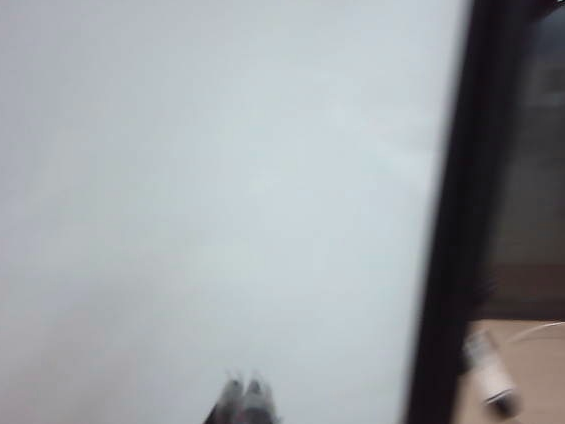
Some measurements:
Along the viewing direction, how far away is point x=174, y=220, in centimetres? 32.6
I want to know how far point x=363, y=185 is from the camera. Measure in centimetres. 31.1
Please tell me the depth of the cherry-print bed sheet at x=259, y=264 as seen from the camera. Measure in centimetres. No cherry-print bed sheet in this image.
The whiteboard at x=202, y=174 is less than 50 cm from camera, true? Yes.
